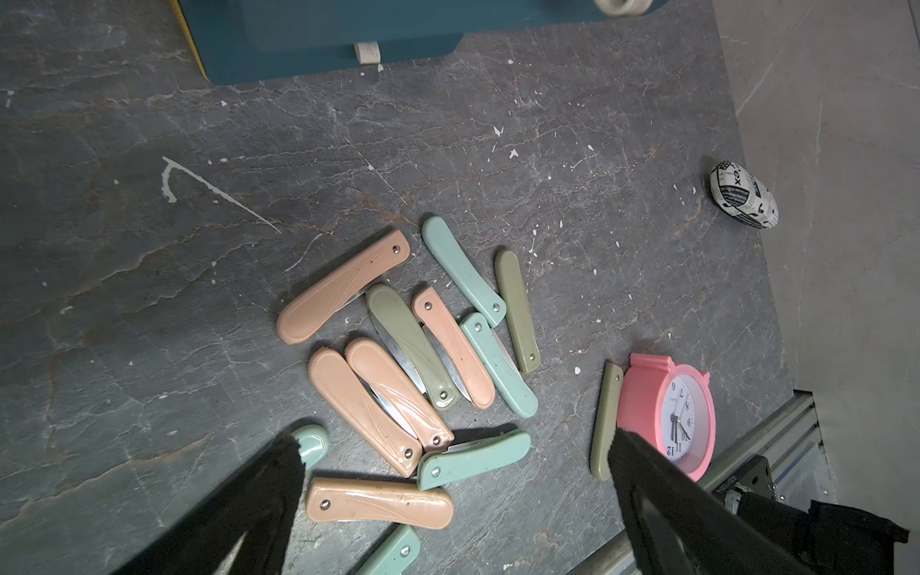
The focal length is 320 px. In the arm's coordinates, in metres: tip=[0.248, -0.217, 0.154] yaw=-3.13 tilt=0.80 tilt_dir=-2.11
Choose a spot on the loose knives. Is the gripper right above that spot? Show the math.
Loose knives: pixel (408, 342)
Going straight down, the gripper lands at: (363, 394)
Gap right in the image ≈ 0.030 m
Gap up in the image ≈ 0.031 m
Image right, in the arm's axes = (cos(yaw), sin(yaw)) = (cos(-3.13), sin(-3.13)) = (-1.000, -0.012)
Image up, in the arm's axes = (-sin(yaw), cos(yaw)) = (0.012, -1.000)
Move = gap right × image right + gap up × image up = 0.030 × (-1.000, -0.012) + 0.031 × (0.012, -1.000) = (-0.030, -0.031) m
New position = tip + move = (0.248, -0.217) + (-0.030, -0.031) = (0.218, -0.248) m
Length of the move = √((-0.030)² + (-0.031)²) = 0.043 m
Lined up (within 0.02 m)? 0.043 ≥ 0.02, so no
